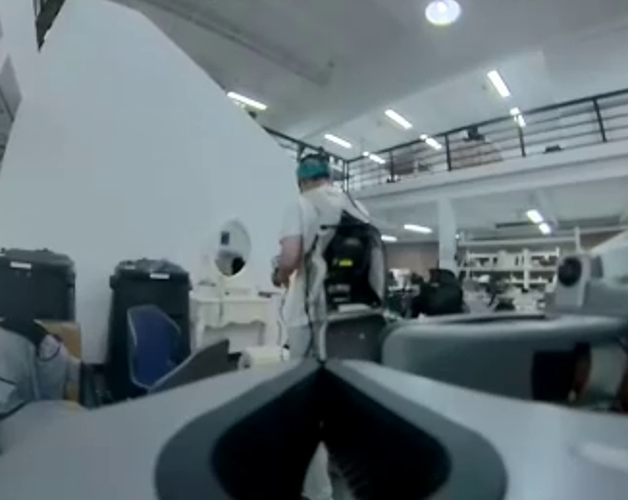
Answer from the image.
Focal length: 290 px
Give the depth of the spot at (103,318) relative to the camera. The z-distance from the camera to the spot at (103,318) is 2523 mm.
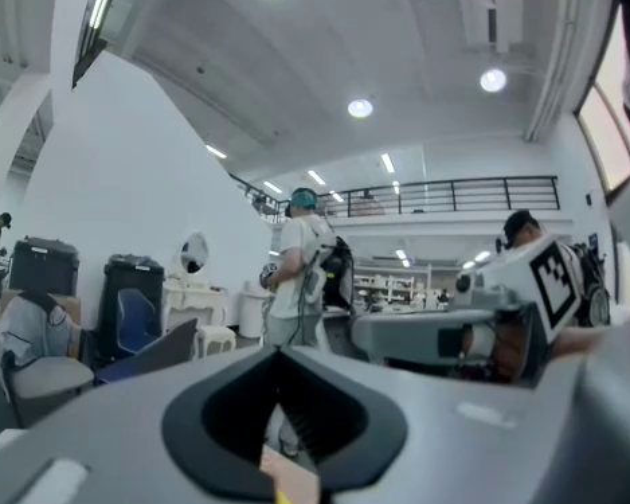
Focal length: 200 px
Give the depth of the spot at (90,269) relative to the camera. The z-distance from the camera to the spot at (90,269) is 1570 mm.
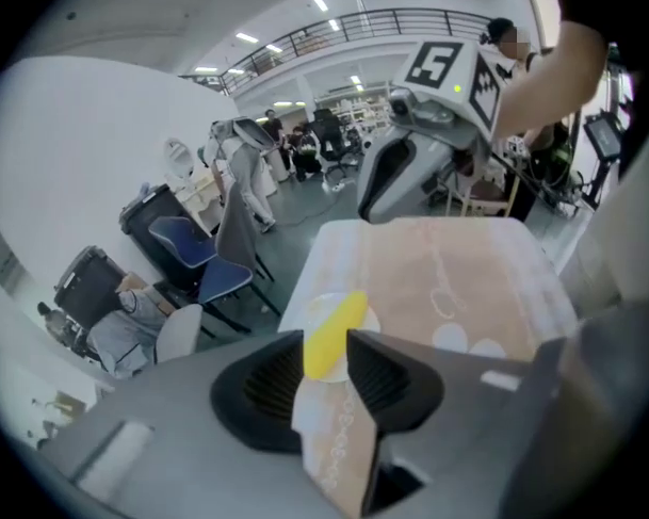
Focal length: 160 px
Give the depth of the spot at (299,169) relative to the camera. The z-distance from the camera to the spot at (299,169) is 3262 mm.
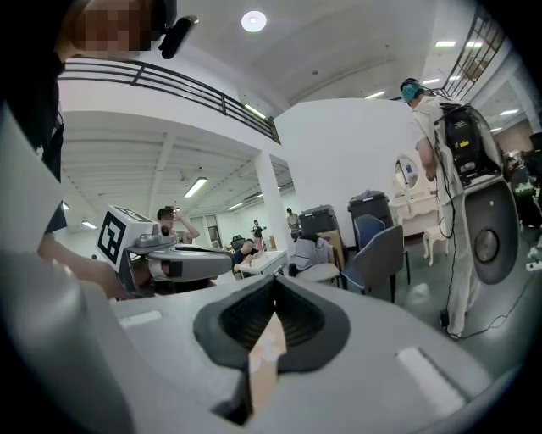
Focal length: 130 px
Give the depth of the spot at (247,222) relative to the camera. The z-distance from the camera to the spot at (247,222) is 6606 mm.
